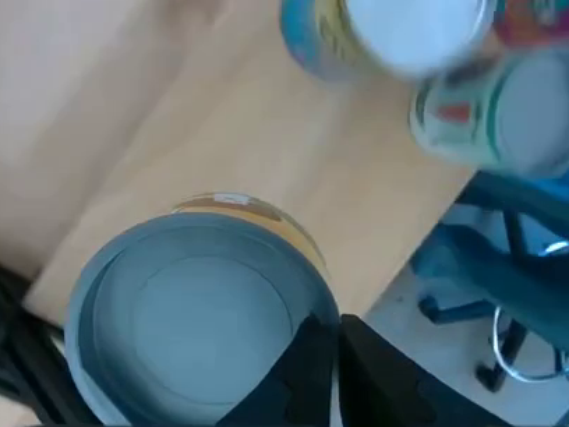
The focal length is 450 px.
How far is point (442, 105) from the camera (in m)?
0.261
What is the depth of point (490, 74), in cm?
23.2
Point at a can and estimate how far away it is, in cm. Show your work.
Pixel: (502, 116)
Edge pixels: (498, 57), (516, 174)
Apparent size = sqrt((516 - 498)^2 + (174 - 57)^2) = 118 px
Actual size: about 6.2 cm
Distance = focal length * actual size / apparent size = 450 * 6.2 / 118 = 23.6 cm
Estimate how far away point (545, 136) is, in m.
0.233
